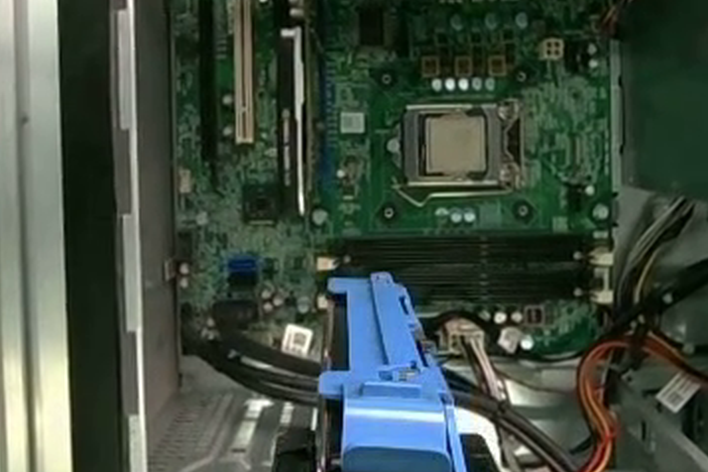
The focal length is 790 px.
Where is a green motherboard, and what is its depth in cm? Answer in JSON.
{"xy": [403, 116], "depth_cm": 43.4}
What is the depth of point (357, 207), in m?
0.439
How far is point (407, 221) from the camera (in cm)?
43.8
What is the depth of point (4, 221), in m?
0.466
